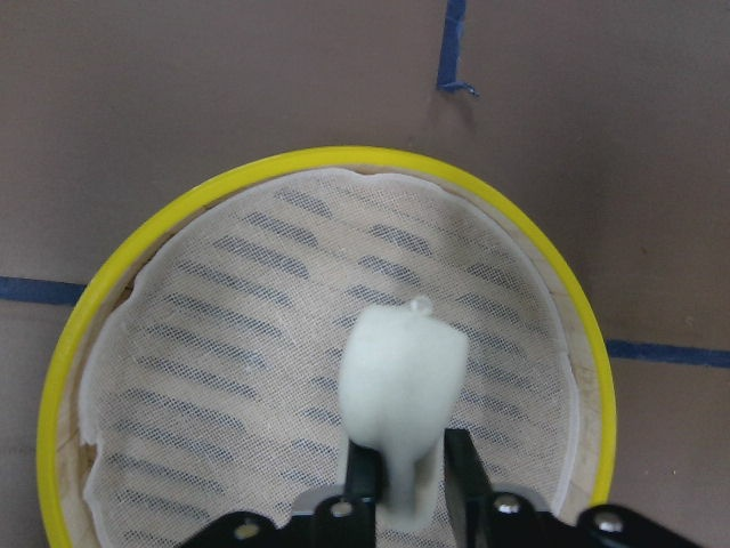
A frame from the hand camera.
<question>How far does the camera sit from the point at column 671, row 324? Roughly is fine.</question>
<answer>30 centimetres</answer>
<question>Quick one: depth of the point at column 115, row 150? Roughly is fine.</question>
<answer>24 centimetres</answer>
<question>How far is the point at column 651, row 171 from where the picture was taken? Roughly is fine.</question>
<answer>29 centimetres</answer>
<question>Compute the depth of the point at column 625, row 176 in camera coordinates. Roughly is fine.</question>
<answer>29 centimetres</answer>
<question>From where this photo was taken, how far away is the point at column 189, row 161? Roughly is fine.</question>
<answer>24 centimetres</answer>
<question>Between the point at column 218, row 277 and the point at column 53, row 529, which is further from where the shot was taken?</question>
<answer>the point at column 218, row 277</answer>
